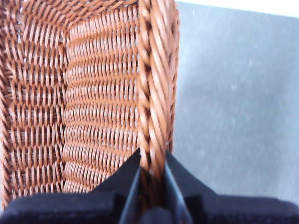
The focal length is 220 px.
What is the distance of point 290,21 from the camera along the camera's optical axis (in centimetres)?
56.7

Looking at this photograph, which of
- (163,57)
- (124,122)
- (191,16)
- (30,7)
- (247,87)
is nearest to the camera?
(163,57)

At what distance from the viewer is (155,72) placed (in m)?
0.100

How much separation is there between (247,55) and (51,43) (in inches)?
18.76

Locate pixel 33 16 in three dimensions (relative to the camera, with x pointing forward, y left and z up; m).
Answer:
(0.212, 0.112, 0.092)

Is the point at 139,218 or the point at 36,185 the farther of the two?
the point at 36,185

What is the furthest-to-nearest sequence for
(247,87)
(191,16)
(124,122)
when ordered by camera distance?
(191,16), (247,87), (124,122)

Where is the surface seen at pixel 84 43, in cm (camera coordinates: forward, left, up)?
(22.3, 6.6, 7.0)

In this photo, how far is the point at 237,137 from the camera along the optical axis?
45.0 cm

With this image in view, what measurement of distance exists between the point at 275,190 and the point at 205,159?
0.133m

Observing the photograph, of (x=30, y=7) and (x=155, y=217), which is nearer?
(x=155, y=217)

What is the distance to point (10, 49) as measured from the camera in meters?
0.202

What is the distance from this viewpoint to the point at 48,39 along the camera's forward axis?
0.226 m

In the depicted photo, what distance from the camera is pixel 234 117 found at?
0.472 metres

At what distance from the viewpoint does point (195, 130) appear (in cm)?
47.5

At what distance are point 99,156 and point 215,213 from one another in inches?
5.75

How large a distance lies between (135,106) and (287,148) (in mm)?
382

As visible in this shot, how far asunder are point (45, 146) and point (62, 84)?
0.068m

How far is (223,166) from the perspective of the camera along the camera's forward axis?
42.9cm

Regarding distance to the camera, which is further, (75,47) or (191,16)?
(191,16)

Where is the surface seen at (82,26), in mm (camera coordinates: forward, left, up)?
(223, 68, 88)

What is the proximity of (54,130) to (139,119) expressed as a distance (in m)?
0.151

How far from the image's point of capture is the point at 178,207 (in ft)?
0.249
